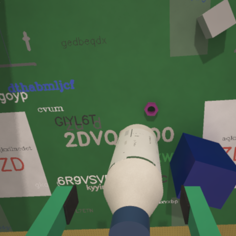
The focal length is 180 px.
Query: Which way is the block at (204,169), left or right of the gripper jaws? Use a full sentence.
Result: To center on the block at (204,169), the arm must translate right.
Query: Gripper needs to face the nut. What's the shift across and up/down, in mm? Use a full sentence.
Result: Relative to where the gripper currently aims, the nut lies 22 mm to the right and 30 mm up.
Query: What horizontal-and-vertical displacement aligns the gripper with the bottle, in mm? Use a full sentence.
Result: To face the bottle head-on, the hand should translate 3 mm to the right and 3 mm up.
